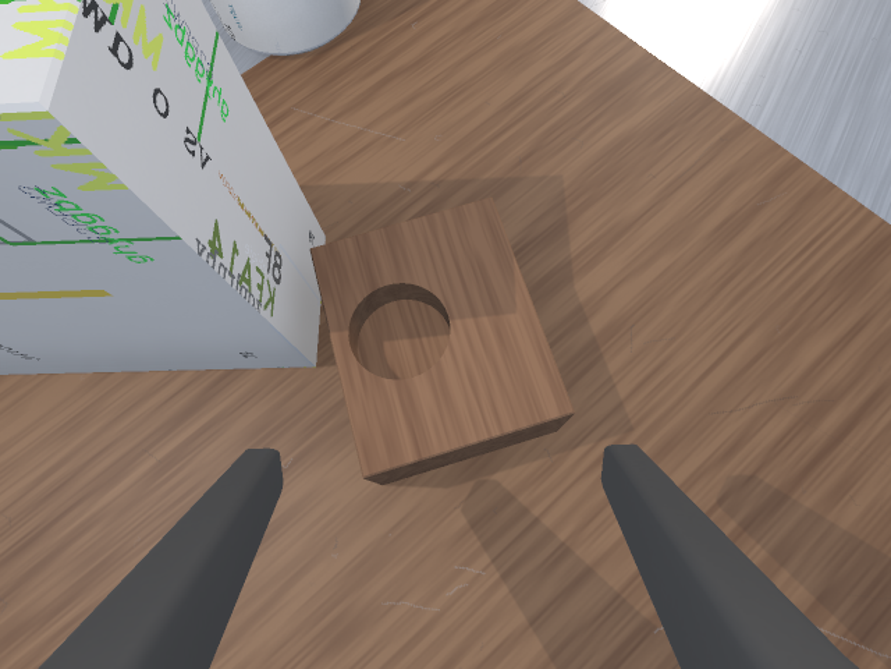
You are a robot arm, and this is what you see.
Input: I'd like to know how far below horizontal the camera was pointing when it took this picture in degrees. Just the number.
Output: 70
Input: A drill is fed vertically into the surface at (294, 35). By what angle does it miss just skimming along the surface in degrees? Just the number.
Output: 0
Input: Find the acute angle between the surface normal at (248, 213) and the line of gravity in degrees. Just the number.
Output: 90
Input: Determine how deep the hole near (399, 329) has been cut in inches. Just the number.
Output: 0.5
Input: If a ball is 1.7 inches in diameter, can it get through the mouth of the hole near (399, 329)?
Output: No.
